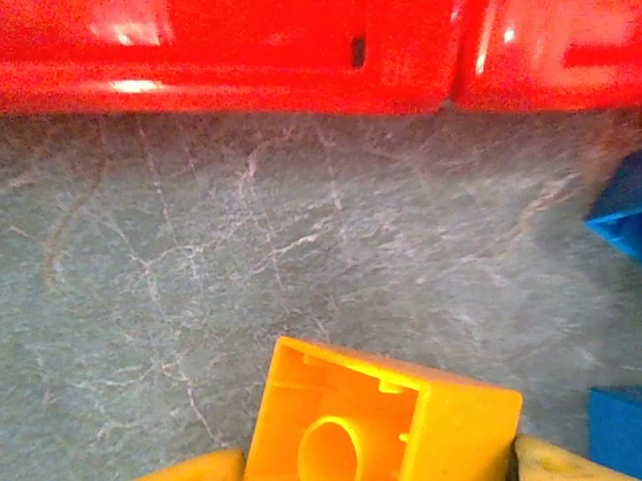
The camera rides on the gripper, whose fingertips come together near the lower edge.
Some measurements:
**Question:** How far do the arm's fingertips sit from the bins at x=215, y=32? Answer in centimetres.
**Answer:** 7.6 cm

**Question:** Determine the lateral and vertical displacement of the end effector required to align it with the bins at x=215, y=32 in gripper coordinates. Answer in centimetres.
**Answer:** left: 2.4 cm, up: 7.0 cm

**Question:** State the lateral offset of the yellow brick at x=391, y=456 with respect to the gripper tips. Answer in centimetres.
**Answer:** right: 0.2 cm

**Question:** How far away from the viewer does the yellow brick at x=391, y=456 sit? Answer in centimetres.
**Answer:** 8.0 cm

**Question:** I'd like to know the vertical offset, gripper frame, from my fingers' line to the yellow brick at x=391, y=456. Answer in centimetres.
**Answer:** up: 1.2 cm

